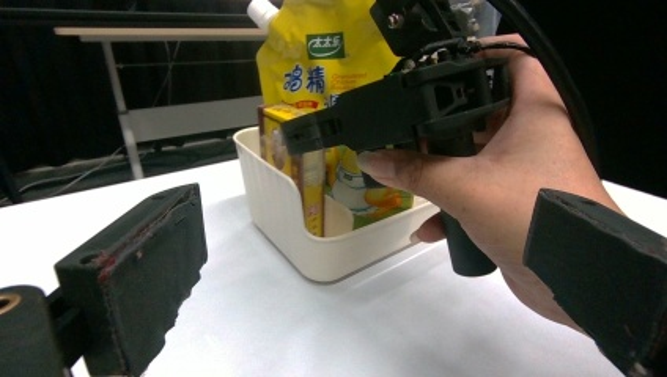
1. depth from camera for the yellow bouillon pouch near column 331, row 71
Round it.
Around 0.27m.
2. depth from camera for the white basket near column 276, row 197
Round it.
Around 0.26m.
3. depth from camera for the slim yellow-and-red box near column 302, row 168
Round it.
Around 0.24m.
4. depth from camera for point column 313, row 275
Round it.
Around 0.26m.
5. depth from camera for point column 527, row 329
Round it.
Around 0.24m.
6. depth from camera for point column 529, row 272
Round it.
Around 0.14m.
